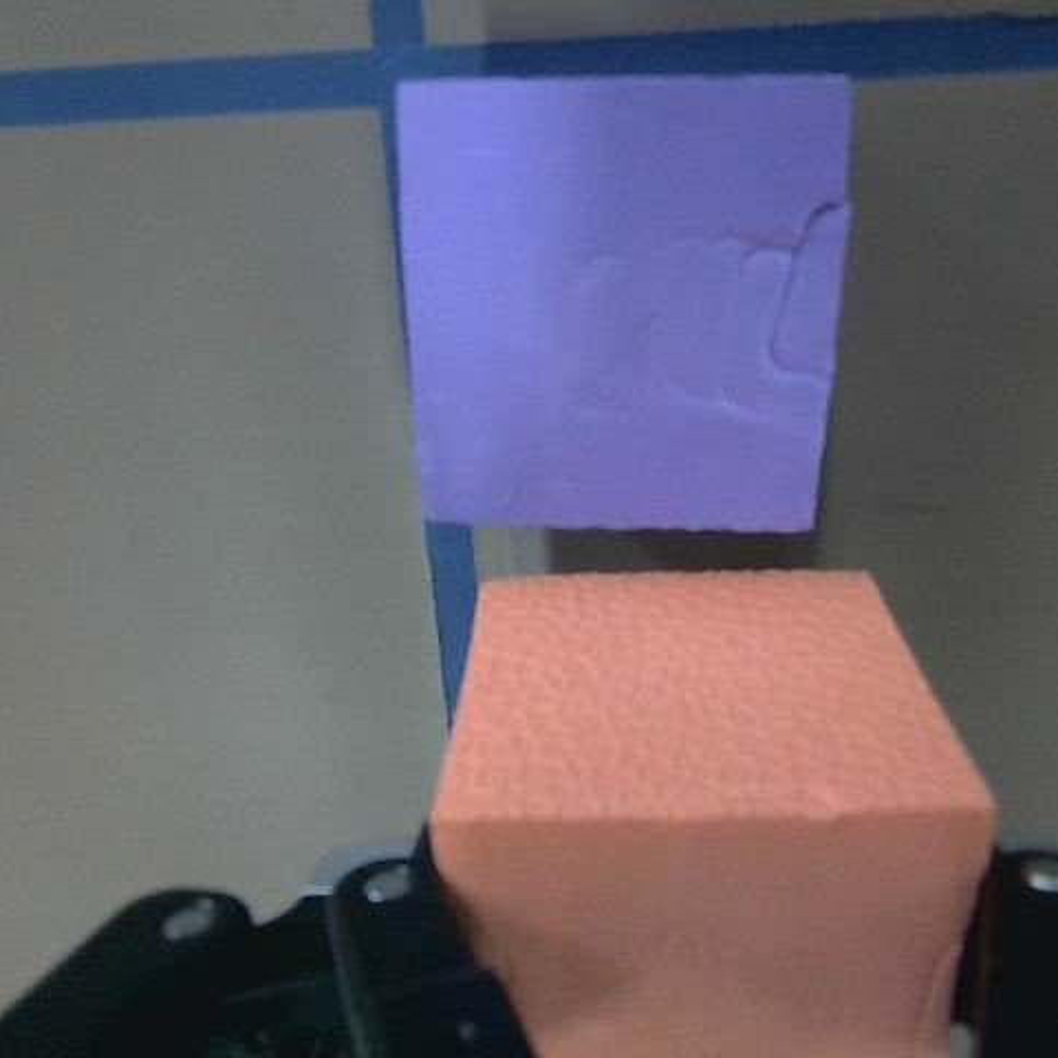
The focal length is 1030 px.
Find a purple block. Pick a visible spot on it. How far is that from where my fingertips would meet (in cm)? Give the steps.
Where the fingertips would meet: pixel (689, 775), depth ≈ 15.9 cm
Purple block: pixel (624, 243), depth ≈ 13.8 cm
Ahead = object depth − fingertip depth = 13.8 − 15.9 = -2.1 cm
Right of the fingertips ≈ -1.0 cm
Down from the fingertips ≈ -7.6 cm
Total distance = √(ahead² + right² + down²) = √((-2.1)² + (-1.0)² + (-7.6)²) = 7.9 cm
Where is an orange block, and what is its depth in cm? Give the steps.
Pixel: (713, 821)
Opposite edges: (433, 814), (992, 814)
Size in pixels = 992 − 433 = 559 px
Actual size ≈ 5.8 cm
Depth = focal length × actual size / size in pixels = 1030 × 5.8 / 559 = 10.7 cm
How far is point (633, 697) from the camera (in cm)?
12.3
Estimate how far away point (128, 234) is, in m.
0.202
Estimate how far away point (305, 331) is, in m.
0.206
